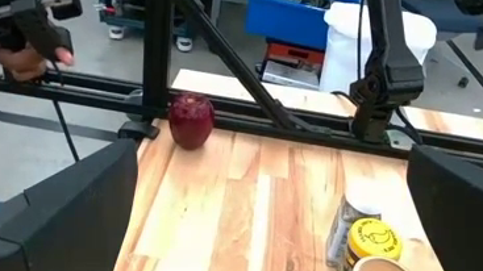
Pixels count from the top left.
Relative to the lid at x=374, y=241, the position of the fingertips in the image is higher.
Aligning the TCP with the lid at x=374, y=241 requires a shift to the right.
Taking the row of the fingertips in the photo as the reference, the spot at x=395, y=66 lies above it.
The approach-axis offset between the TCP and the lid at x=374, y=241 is 23.0 cm.
